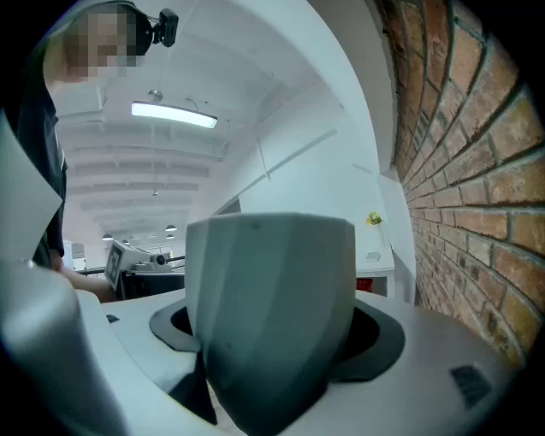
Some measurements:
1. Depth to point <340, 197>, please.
4.3ft
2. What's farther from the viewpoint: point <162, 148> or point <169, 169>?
point <169, 169>
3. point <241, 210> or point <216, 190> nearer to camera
point <241, 210>
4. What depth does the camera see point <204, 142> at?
8.7ft
